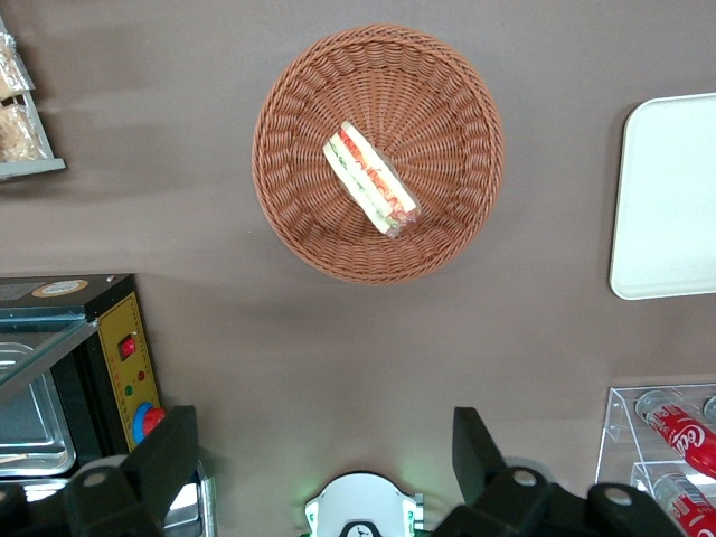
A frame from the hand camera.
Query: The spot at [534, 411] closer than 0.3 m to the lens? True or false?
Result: false
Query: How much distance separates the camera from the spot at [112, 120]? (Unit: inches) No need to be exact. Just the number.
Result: 21
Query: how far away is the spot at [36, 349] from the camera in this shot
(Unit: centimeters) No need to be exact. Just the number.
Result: 44
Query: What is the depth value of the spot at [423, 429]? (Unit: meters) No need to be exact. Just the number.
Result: 0.69
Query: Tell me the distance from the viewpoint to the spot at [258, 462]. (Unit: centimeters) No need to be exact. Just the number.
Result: 72
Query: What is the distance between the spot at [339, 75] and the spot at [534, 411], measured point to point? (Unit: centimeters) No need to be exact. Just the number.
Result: 57
